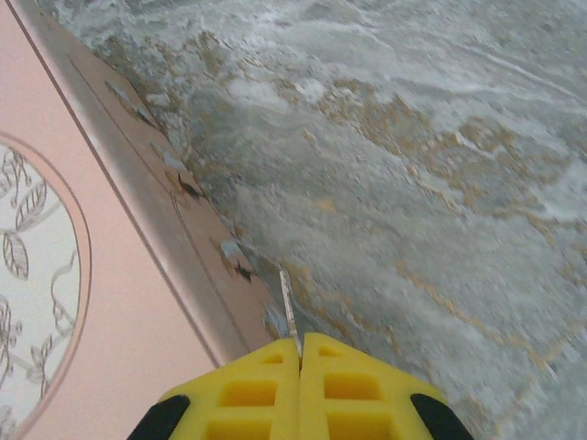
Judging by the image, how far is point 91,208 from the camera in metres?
0.110

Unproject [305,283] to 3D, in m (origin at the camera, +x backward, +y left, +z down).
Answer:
(-0.179, -0.006, 0.032)

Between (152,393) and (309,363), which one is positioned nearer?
(309,363)

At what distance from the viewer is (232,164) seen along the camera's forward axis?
199 millimetres

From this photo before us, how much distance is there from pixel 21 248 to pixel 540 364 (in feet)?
0.668

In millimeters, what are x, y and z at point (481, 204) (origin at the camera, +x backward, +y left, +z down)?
(-168, -88, -7)

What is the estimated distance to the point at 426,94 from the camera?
18.2 cm

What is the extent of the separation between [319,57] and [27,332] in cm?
18.1

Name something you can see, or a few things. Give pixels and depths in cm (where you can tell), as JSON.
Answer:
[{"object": "marble table", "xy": [440, 182], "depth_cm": 17.3}, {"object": "key", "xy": [289, 306]}]

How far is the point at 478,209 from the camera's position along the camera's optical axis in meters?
0.168

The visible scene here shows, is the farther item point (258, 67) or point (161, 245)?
point (258, 67)

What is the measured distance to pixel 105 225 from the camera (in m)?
0.108

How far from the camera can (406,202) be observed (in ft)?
0.576

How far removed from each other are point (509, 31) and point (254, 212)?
0.158m

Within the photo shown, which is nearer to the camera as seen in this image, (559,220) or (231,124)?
(559,220)

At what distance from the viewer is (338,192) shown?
0.601ft

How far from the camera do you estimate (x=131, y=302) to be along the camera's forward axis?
0.338 ft

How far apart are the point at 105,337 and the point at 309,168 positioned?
12.3 cm
